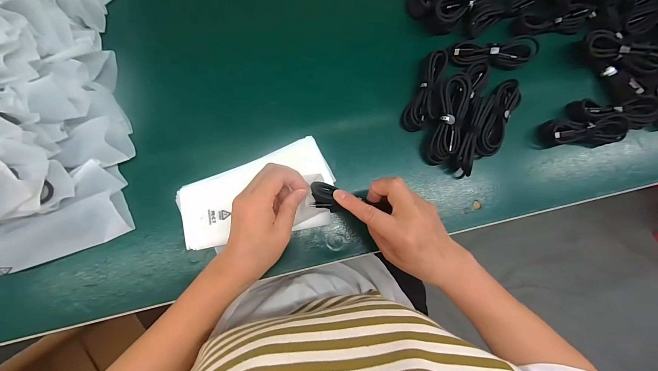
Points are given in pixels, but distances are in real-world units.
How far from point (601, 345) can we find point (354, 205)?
61.50 inches

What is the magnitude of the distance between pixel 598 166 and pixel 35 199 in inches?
27.14

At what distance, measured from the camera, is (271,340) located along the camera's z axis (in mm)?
216

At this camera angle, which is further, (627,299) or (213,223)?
(627,299)

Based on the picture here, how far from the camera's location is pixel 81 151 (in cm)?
32.9

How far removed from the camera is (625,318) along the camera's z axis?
45.31 inches

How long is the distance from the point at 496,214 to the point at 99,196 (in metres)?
0.485

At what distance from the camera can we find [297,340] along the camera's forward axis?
219mm

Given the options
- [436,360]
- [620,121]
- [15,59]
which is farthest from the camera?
[620,121]

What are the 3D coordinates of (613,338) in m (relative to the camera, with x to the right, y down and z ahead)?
(1.166, 0.627, 1.169)

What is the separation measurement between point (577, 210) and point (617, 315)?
441 mm

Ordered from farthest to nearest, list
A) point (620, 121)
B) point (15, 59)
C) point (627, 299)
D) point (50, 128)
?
point (627, 299), point (620, 121), point (50, 128), point (15, 59)

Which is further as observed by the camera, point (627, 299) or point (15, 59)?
point (627, 299)

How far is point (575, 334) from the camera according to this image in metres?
1.217

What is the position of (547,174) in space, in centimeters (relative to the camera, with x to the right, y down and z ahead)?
(30.8, -1.5, 40.2)

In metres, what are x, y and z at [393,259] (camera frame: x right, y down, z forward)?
(0.070, 0.080, 0.309)

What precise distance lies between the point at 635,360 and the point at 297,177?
5.504 feet

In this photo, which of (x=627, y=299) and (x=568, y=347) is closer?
(x=568, y=347)

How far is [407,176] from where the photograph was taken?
378 millimetres

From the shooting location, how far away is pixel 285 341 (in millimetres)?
217

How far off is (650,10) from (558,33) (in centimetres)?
11.6

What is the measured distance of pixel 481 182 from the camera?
15.12 inches

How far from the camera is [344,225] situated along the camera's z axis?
14.11 inches
